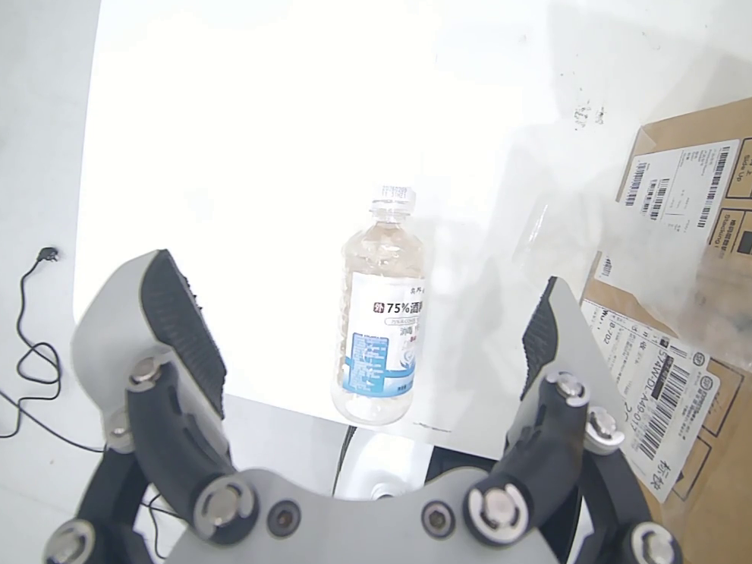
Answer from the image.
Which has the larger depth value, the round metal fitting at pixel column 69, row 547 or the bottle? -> the bottle
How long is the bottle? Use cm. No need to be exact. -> around 18 centimetres
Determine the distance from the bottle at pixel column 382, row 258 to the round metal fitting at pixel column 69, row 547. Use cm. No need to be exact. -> around 22 centimetres
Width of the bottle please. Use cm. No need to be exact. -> around 6 centimetres
